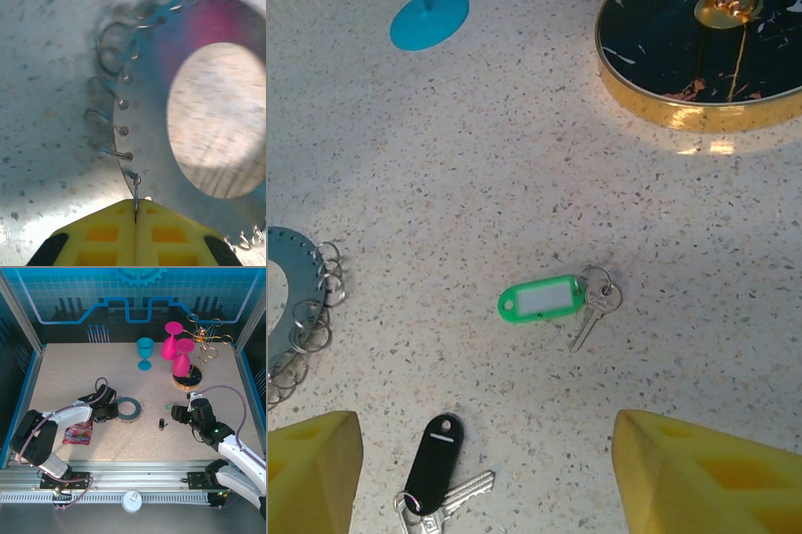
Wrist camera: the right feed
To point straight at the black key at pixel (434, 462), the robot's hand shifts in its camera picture down.
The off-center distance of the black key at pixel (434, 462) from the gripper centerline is 0.025 m left.
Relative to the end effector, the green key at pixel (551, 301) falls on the right.
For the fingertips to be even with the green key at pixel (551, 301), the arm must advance 0.138 m.
